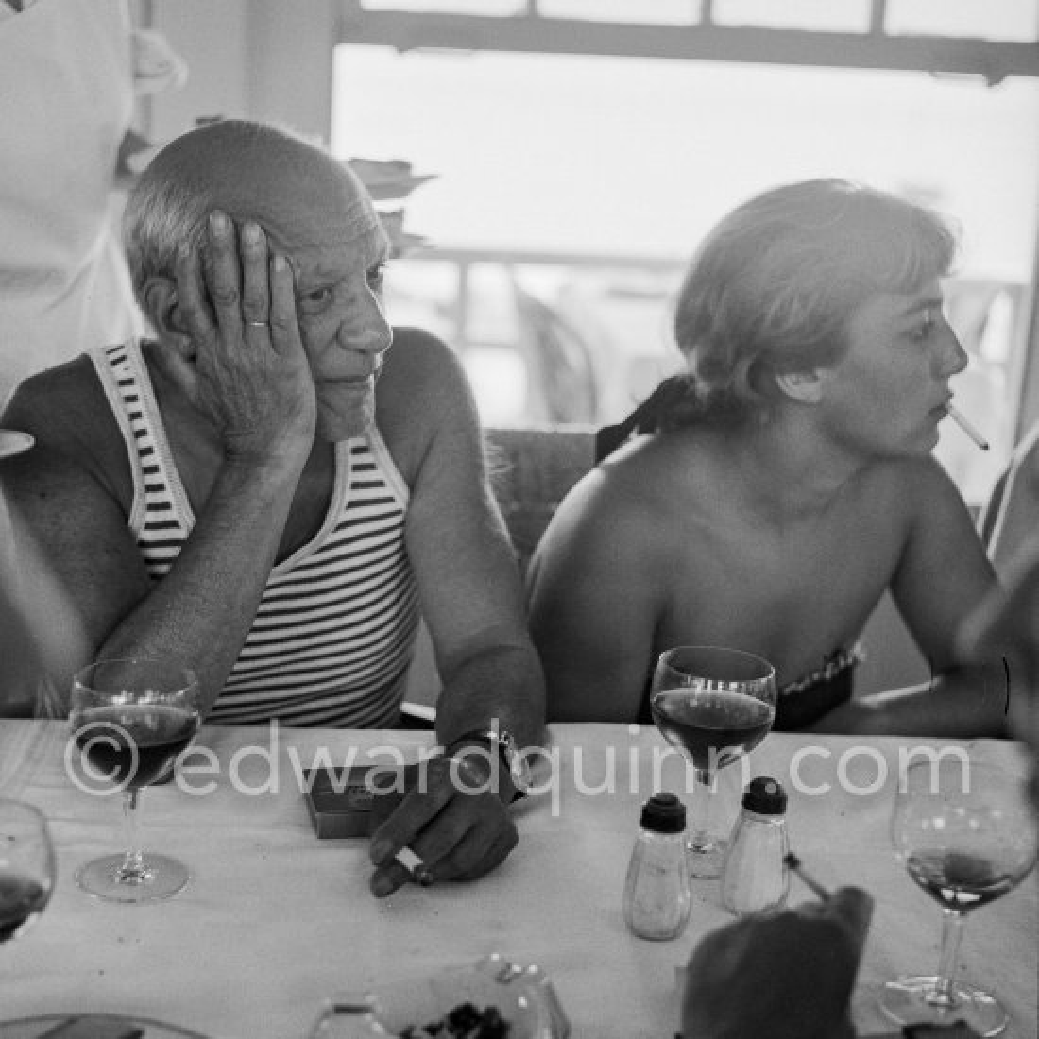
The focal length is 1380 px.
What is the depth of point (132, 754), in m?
1.099
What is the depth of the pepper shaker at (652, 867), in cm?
104.1
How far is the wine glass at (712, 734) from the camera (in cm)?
121.0
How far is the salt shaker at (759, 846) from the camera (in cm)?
109.4
